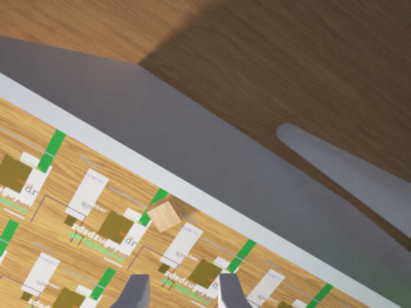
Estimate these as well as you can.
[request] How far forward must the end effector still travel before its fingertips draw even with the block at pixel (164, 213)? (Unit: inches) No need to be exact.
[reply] 11 in
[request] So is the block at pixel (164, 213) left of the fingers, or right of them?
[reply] Left
